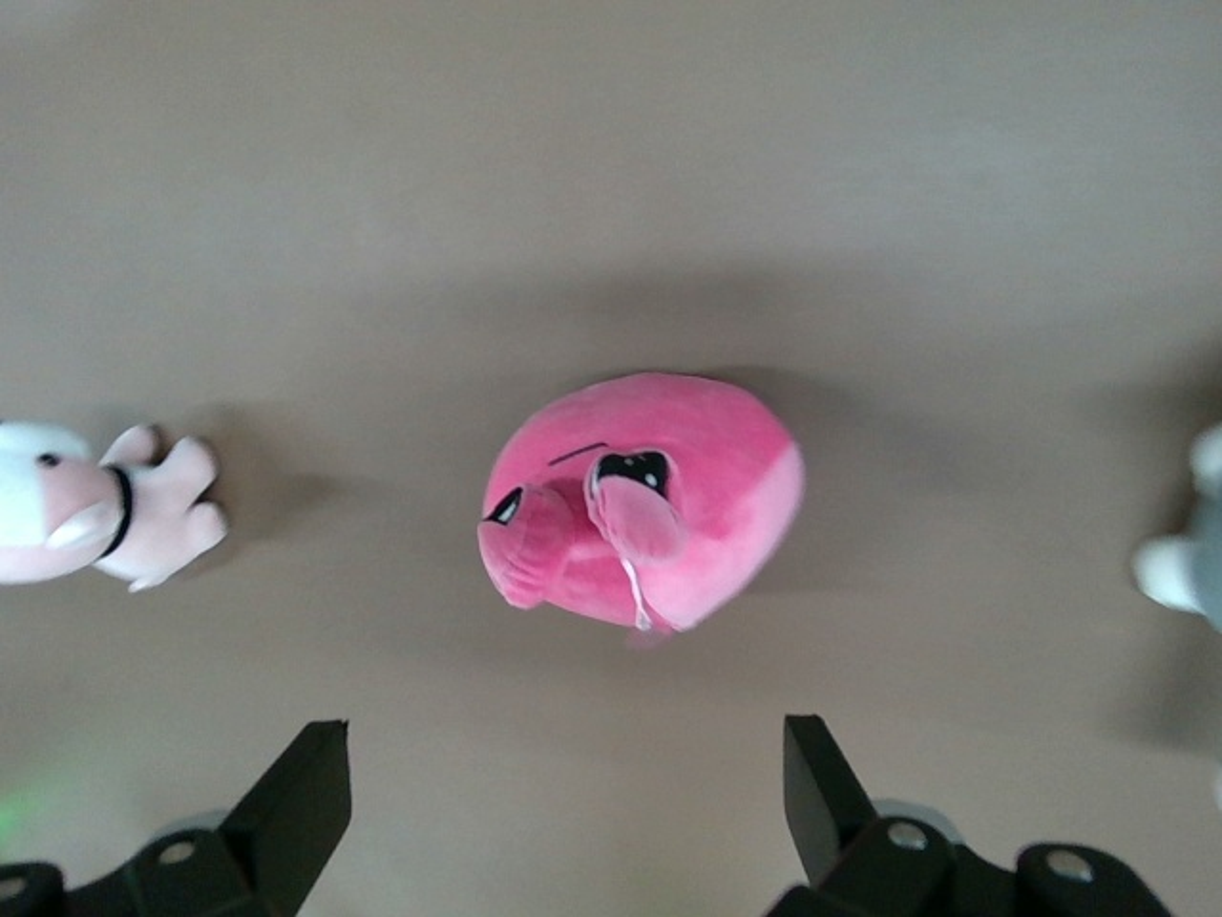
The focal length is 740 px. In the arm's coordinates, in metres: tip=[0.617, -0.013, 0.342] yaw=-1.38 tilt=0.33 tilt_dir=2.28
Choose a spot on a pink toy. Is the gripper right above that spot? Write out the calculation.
Pink toy: pixel (638, 501)
Going straight down, the gripper lands at: (712, 468)
Gap right in the picture ~ -0.024 m
Gap up in the picture ~ -0.001 m
Picture right, in the arm's axes = (cos(yaw), sin(yaw)) = (cos(-1.38), sin(-1.38)) = (0.190, -0.982)
Picture up, in the arm's axes = (-sin(yaw), cos(yaw)) = (0.982, 0.190)
Move = gap right * picture right + gap up * picture up = -0.024 * (0.190, -0.982) + (-0.001) * (0.982, 0.190) = (-0.006, 0.023) m
New position = tip + move = (0.617, -0.013) + (-0.006, 0.023) = (0.611, 0.010) m
Length of the move = sqrt((-0.006)**2 + 0.023**2) = 0.024 m
Lined up (within 0.02 m)? 0.024 >= 0.02, so no
